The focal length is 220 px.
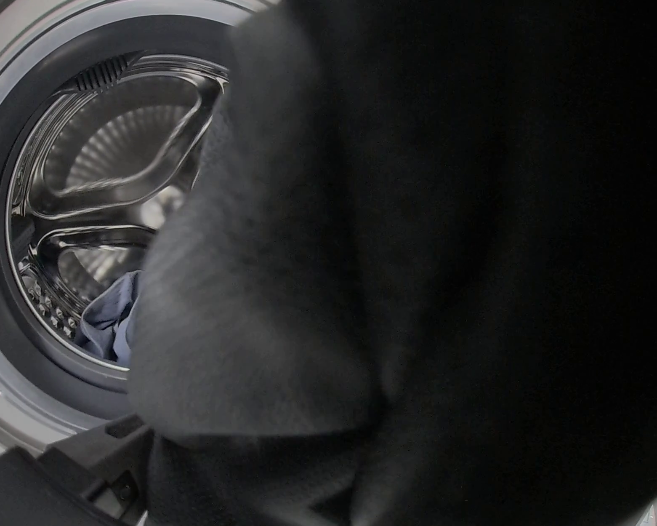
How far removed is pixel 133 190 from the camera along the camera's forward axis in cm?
25.4

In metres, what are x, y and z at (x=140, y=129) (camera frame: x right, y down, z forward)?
(-0.295, -0.220, 0.245)

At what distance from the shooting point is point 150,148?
10.25 inches

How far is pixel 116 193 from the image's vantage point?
0.24 m

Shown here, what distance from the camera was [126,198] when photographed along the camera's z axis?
0.25 meters

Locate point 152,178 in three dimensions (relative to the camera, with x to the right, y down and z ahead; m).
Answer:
(-0.273, -0.137, 0.269)

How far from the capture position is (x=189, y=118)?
29.2 centimetres

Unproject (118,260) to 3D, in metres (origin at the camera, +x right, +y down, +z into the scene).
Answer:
(-0.361, -0.008, 0.279)

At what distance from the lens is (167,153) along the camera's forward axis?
27.7cm

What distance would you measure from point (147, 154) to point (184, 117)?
0.302ft

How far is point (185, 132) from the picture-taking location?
291 millimetres

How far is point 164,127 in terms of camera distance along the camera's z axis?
0.27 metres

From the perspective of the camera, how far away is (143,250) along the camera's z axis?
0.992 feet
